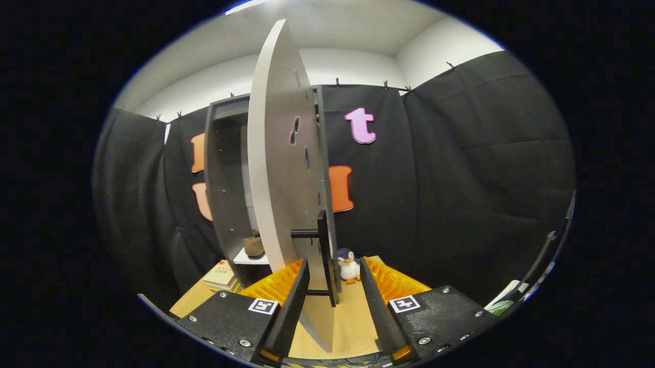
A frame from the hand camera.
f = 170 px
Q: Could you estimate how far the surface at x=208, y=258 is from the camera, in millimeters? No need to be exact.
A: 841
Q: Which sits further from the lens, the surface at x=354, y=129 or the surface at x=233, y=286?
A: surface at x=354, y=129
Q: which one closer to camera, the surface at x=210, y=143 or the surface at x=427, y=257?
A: surface at x=210, y=143
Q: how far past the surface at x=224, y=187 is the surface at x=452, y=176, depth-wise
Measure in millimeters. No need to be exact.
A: 221
